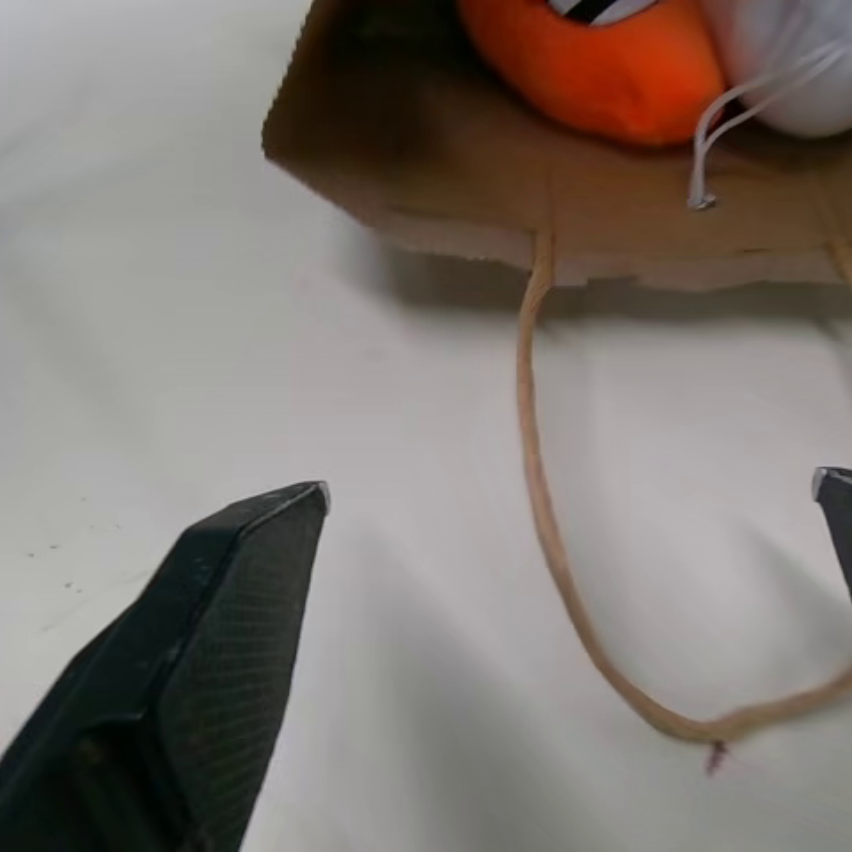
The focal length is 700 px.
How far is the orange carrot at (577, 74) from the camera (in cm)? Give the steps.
True size ≈ 6.2 cm
Edge pixels: (497, 74), (725, 74)
Size in pixels = 725 − 497 = 228 px
Depth = focal length × true size ÷ size in pixels = 700 × 6.2 ÷ 228 = 19.0 cm
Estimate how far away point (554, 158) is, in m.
0.191
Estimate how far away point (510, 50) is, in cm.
19.1
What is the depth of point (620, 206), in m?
0.180
